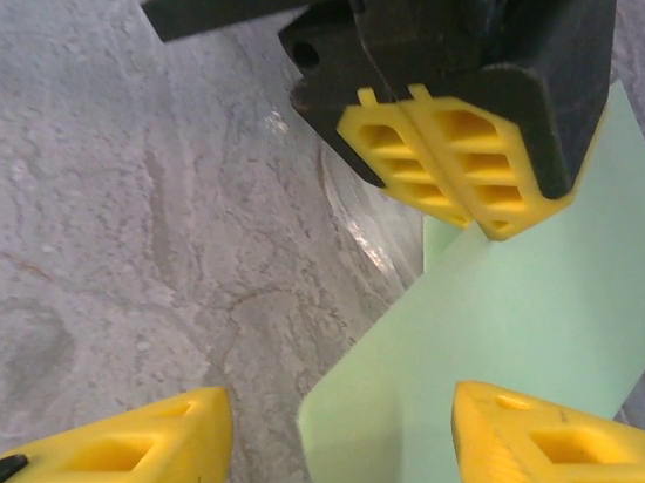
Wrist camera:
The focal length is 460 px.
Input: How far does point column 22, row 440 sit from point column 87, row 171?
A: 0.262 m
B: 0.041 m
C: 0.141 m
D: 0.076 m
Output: D
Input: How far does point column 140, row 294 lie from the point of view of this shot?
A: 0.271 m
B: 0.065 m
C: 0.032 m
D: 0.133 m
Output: D
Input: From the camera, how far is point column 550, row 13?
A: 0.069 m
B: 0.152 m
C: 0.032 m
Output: A
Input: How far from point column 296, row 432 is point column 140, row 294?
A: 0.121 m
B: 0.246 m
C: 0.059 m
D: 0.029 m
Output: C
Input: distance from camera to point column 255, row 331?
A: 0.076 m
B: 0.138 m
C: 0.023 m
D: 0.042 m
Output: B
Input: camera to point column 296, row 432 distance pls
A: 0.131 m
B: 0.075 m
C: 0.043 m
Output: A
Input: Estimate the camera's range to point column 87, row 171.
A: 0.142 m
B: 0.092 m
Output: A
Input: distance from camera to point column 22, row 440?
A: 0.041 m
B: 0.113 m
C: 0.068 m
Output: B
